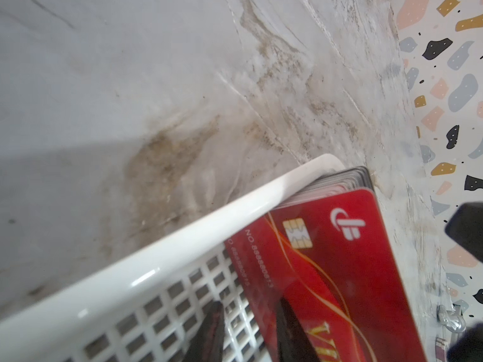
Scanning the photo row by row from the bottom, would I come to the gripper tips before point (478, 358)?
No.
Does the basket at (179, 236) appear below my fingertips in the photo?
No.
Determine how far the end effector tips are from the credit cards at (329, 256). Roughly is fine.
Close to 2 inches.
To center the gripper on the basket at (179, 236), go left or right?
I'm going with left.
